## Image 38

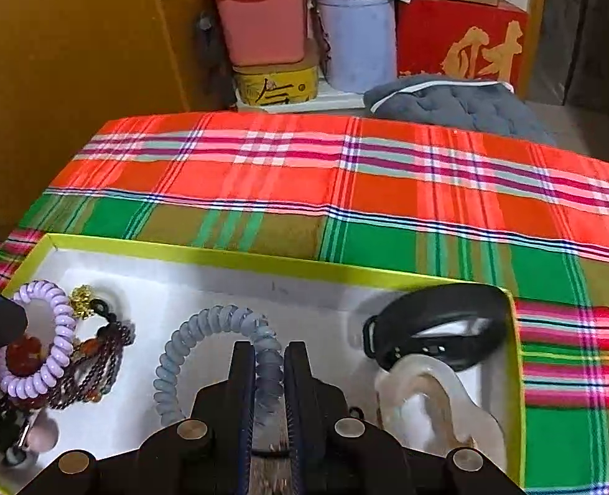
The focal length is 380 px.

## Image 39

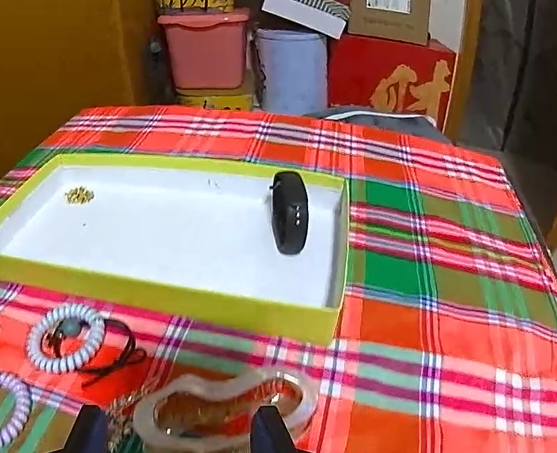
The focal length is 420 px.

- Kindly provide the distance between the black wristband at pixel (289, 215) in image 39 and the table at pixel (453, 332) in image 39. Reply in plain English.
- The real-world distance between the black wristband at pixel (289, 215) in image 39 and the table at pixel (453, 332) in image 39 is approximately 14.1 cm.
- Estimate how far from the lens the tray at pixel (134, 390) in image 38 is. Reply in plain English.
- The z-distance from the camera to the tray at pixel (134, 390) in image 38 is 17.3 cm.
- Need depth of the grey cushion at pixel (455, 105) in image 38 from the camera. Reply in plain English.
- Relative to the camera, the grey cushion at pixel (455, 105) in image 38 sits at a depth of 73.7 cm.
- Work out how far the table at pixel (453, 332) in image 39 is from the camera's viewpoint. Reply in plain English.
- The estimated depth of the table at pixel (453, 332) in image 39 from the camera is 27.6 cm.
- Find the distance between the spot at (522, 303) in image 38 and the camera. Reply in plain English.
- The camera sees the spot at (522, 303) in image 38 at a depth of 19.8 cm.
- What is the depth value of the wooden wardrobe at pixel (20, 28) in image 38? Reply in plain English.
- The z-distance from the camera to the wooden wardrobe at pixel (20, 28) in image 38 is 47.9 cm.
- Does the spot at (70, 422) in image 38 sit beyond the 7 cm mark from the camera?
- Yes.
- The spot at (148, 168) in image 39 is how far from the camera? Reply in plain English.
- The depth of the spot at (148, 168) in image 39 is 37.8 cm.
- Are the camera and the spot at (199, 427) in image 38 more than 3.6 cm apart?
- Yes.
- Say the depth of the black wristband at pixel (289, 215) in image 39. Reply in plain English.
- Along the camera's viewing axis, the black wristband at pixel (289, 215) in image 39 is 29.2 cm out.
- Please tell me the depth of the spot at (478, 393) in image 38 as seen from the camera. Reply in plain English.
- The scene depth at the spot at (478, 393) in image 38 is 16.5 cm.
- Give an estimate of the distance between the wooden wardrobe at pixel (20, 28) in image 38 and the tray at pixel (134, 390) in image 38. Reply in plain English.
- The direct distance between the wooden wardrobe at pixel (20, 28) in image 38 and the tray at pixel (134, 390) in image 38 works out to 72.4 cm.
